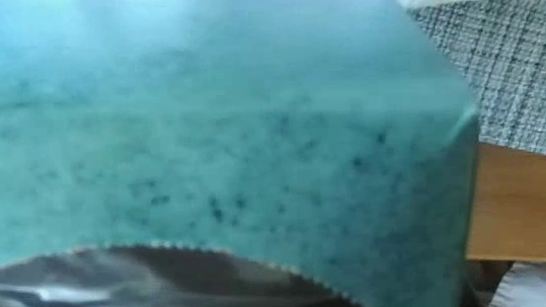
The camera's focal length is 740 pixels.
**From the camera, how far is the spot at (205, 113)? In mm, please. Return JSON.**
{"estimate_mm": 109}

**Distance from camera: which is greater, the spot at (507, 9) or the spot at (396, 110)? Return JSON.**
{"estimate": "spot at (507, 9)"}

**Where along the depth axis is the spot at (311, 119), counting from the camera? In mm, please. Return JSON.**
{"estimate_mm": 109}

